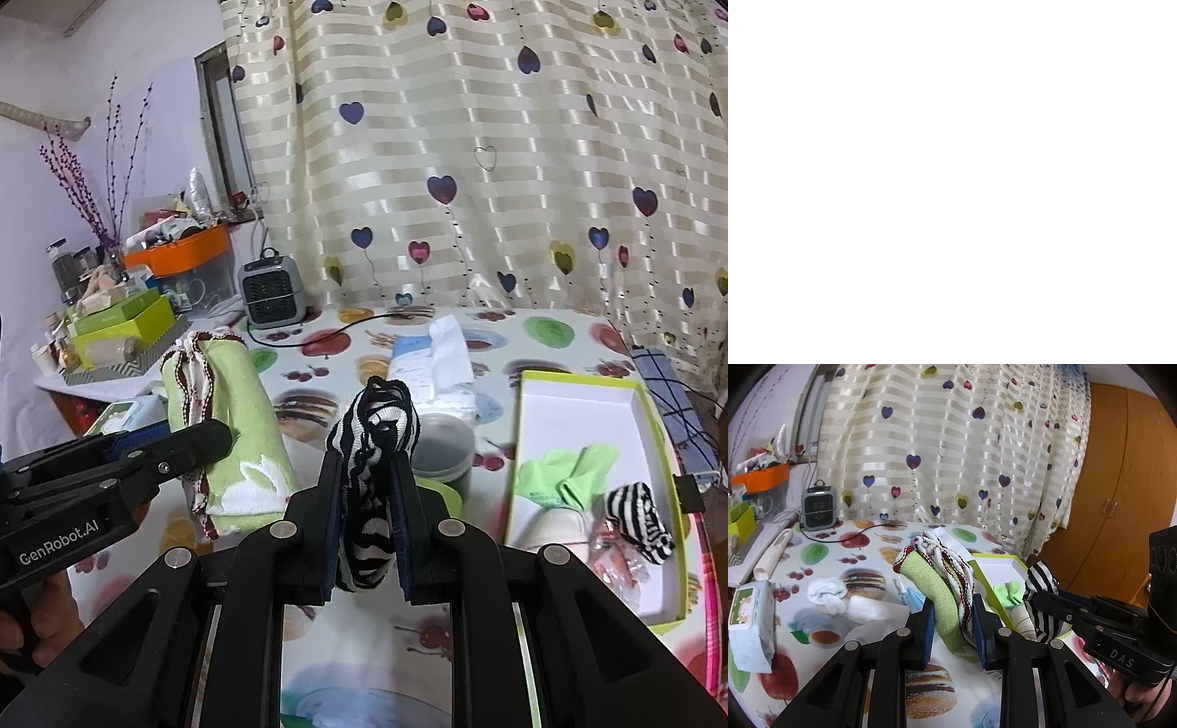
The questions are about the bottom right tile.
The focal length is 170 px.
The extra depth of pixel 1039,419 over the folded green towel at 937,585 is 50.0cm.
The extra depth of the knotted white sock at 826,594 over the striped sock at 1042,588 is 9.2cm.
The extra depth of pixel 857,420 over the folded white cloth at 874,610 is 16.0cm.
